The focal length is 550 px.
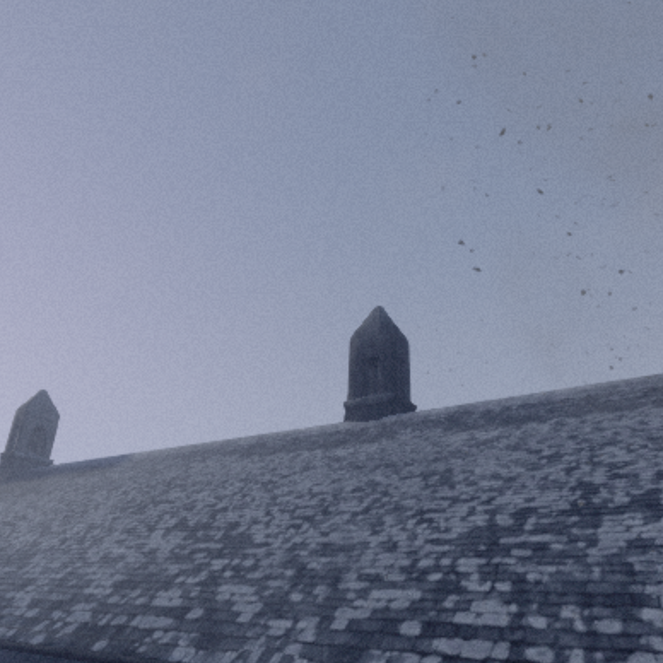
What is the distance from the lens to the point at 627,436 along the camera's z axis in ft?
35.9

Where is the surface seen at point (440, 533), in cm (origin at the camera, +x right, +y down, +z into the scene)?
(202, 383, 989)

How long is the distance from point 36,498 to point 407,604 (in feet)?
58.6

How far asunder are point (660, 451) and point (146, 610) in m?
10.5

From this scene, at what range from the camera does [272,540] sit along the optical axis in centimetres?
1178

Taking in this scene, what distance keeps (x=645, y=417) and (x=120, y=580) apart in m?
12.2

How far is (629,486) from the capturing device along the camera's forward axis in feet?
30.5

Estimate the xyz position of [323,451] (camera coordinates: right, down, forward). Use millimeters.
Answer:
(-222, 3691, 15978)

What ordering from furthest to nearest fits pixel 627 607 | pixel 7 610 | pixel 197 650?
pixel 7 610 → pixel 197 650 → pixel 627 607

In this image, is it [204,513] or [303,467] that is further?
[303,467]

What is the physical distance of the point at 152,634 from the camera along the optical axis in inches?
388

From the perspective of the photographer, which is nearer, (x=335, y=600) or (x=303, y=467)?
(x=335, y=600)

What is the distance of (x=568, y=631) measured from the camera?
6.81 m

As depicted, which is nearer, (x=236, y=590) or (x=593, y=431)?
(x=236, y=590)

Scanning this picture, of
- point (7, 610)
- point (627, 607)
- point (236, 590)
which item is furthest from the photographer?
point (7, 610)

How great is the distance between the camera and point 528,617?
23.7 ft

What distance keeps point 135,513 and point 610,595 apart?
1317 centimetres

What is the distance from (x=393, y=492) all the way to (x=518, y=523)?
335 cm

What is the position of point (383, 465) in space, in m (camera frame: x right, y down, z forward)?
(1.34, 3.53, 13.75)

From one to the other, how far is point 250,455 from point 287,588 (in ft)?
26.8

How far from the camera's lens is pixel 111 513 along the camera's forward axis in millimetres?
16592

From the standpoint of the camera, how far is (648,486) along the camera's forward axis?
359 inches

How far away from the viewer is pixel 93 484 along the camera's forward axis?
796 inches
